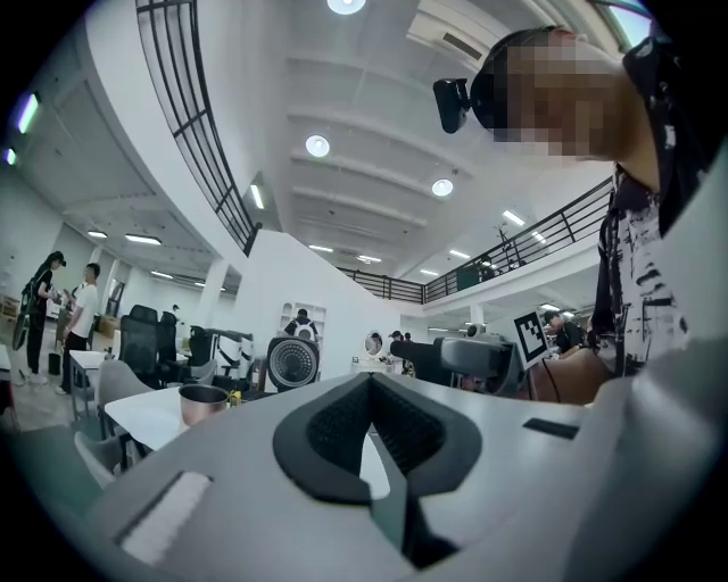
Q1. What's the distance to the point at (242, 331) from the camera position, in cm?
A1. About 320.8 centimetres

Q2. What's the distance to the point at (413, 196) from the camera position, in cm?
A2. About 585.1 centimetres

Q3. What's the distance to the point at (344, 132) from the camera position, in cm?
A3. About 383.7 centimetres

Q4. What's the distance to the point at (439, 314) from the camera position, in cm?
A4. About 570.2 centimetres

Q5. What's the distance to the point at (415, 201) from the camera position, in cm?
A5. About 607.2 centimetres

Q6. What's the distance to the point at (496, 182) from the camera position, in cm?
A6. About 395.9 centimetres

